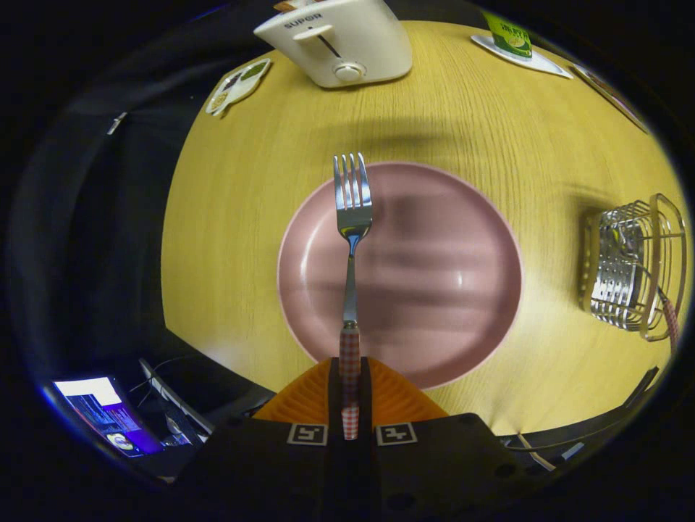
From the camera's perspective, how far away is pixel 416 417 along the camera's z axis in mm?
70

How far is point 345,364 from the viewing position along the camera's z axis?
0.115 m

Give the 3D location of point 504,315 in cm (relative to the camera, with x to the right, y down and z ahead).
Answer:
(12.5, 4.8, 15.3)

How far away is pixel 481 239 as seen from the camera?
0.170 metres

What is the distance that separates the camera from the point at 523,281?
0.459ft

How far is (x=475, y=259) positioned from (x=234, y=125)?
0.434 metres

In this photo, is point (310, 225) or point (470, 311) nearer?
point (470, 311)

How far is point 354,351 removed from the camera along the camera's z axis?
119 millimetres

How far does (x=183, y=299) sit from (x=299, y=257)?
0.325m

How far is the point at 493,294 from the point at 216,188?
0.401 meters

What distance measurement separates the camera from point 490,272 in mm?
168

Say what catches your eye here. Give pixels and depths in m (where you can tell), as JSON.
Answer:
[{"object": "wire cutlery holder", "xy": [637, 264]}, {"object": "round wooden table", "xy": [230, 240], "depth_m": 0.306}, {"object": "white toaster", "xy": [339, 43]}, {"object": "lit screen", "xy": [100, 409]}, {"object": "metal fork", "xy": [352, 217]}, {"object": "checked handle", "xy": [670, 319]}]

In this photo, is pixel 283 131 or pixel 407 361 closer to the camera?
pixel 407 361

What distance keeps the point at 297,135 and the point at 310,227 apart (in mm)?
154

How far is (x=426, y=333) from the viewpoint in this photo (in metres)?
0.194

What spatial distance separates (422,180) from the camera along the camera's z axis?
0.595 ft

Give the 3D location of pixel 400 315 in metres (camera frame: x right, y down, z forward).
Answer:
(0.048, 0.056, 0.205)

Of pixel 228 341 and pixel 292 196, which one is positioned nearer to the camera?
pixel 292 196
